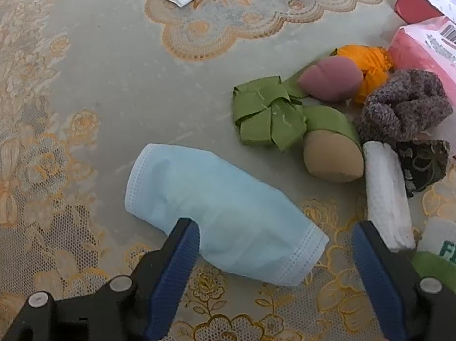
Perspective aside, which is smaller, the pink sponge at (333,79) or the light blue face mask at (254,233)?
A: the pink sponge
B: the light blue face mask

A

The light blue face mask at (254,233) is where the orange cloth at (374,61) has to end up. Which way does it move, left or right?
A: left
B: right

A

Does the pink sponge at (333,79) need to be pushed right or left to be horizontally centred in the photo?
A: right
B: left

B

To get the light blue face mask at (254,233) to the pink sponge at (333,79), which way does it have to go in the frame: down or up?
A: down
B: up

B

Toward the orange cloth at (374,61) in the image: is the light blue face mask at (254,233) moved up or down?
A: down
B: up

B

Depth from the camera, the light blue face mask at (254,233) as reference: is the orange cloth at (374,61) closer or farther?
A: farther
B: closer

A

